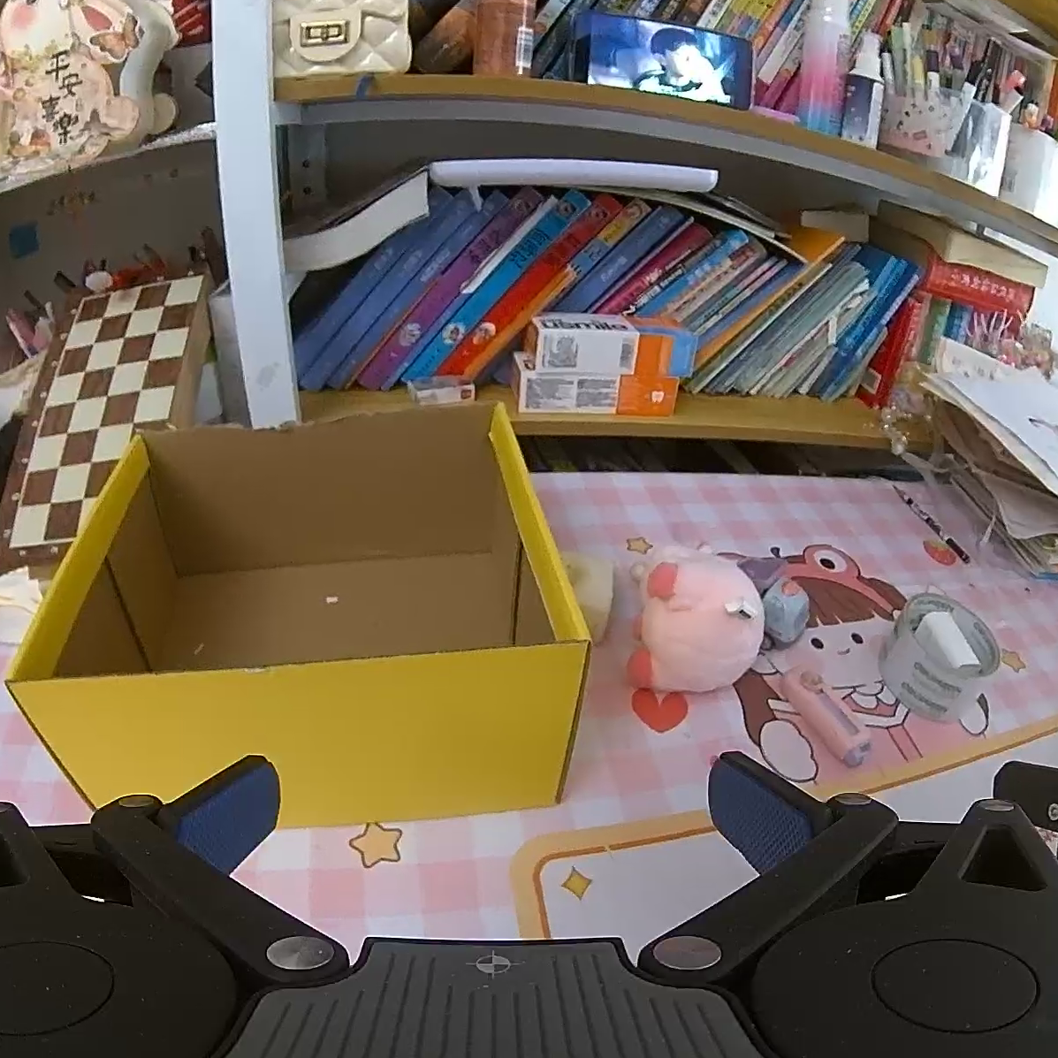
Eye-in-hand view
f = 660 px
the pink plush toy at (697, 626) camera distance (inches):
13.8
the yellow container at (349, 598) camera distance (inches):
17.3
estimated width of the pink plush toy at (697, 626) (inches):
2.8
